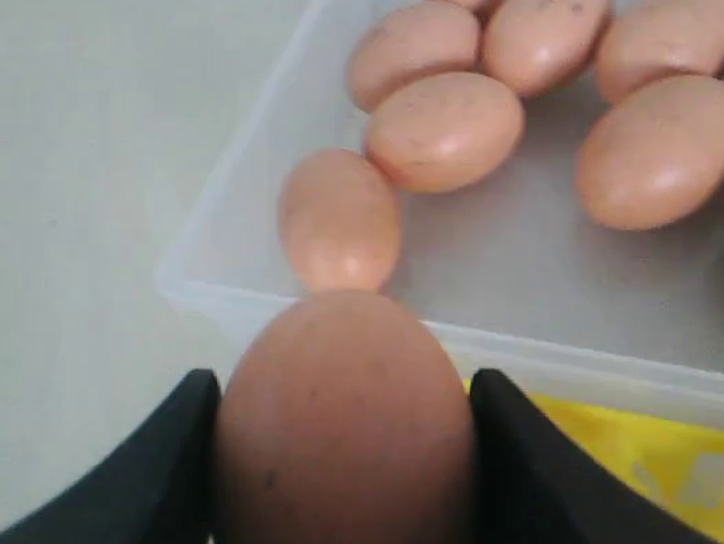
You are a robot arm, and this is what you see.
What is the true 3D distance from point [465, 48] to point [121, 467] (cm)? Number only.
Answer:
21.9
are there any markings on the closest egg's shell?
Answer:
yes, it has a few small dark specks on it.
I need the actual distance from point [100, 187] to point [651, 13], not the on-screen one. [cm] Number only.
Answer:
24.5
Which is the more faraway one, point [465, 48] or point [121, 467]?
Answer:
point [465, 48]
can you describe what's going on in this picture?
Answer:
a gripper with black fingers is holding a brown egg up close to the camera. behind it there's a pale, see-through container with more brown eggs in it, sitting on a light surface. something bright yellow with pale markings shows at the lower right.
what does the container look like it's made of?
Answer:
it looks like translucent whitish plastic.
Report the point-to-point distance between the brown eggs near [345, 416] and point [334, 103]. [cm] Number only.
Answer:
21.2
